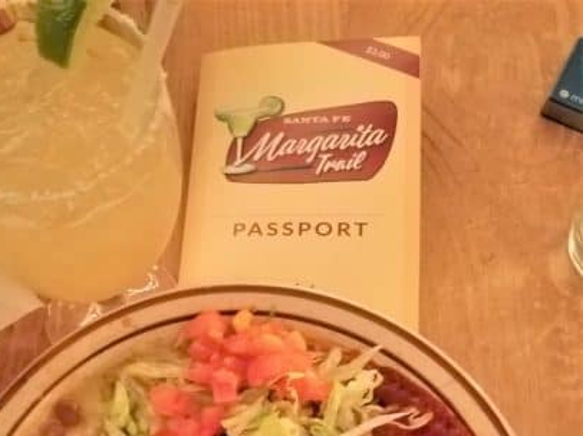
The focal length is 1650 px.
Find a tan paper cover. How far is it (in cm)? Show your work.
Position in the image: (309, 172)
Opposite edges: (306, 43), (312, 287)
Span in pixels = √((312 - 306)² + (287 - 43)²) = 244 px
Real span ≈ 10.5 cm
Depth = focal length · real span / span in pixels = 1650 · 10.5 / 244 = 71.0 cm
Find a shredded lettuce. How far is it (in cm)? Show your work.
Position in the image: (262, 428)
Opposite edges: (104, 430), (428, 419)
Span in pixels = √((428 - 104)² + (430 - 419)²) = 324 px
Real span ≈ 12.9 cm
Depth = focal length · real span / span in pixels = 1650 · 12.9 / 324 = 65.7 cm
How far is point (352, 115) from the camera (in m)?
0.72
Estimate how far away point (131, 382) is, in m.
0.67
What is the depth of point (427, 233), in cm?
70.1
